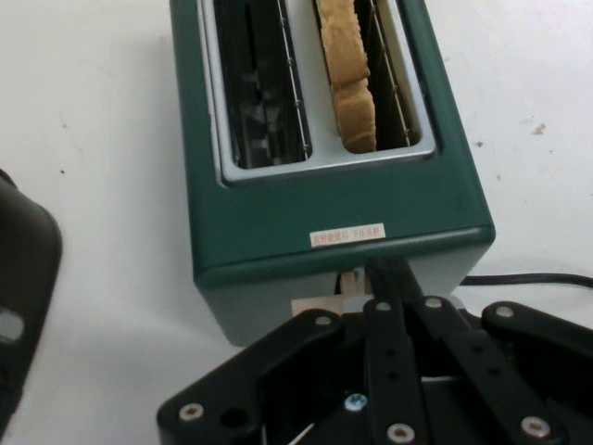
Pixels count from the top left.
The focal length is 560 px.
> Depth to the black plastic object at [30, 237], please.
~34.6 cm.
